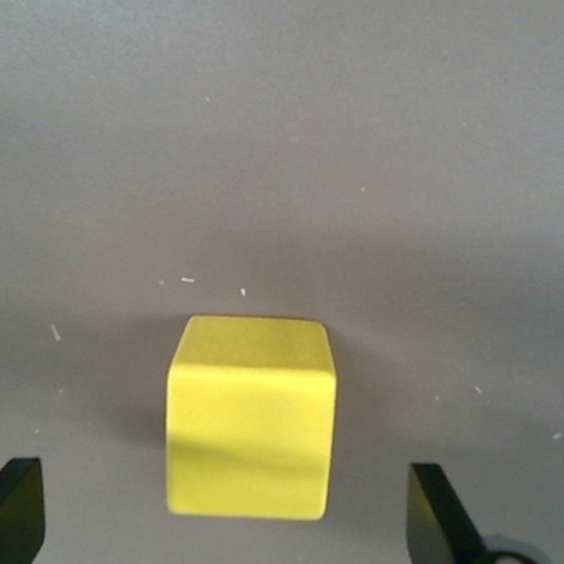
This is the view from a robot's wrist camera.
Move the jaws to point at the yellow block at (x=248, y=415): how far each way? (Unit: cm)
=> 0.4 right / 0.9 up
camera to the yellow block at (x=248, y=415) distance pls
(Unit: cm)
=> 18.5
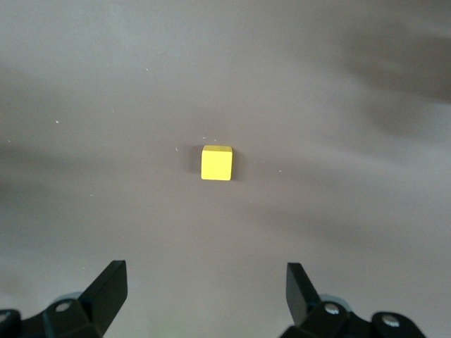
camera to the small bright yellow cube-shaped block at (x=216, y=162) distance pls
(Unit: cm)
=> 44.6
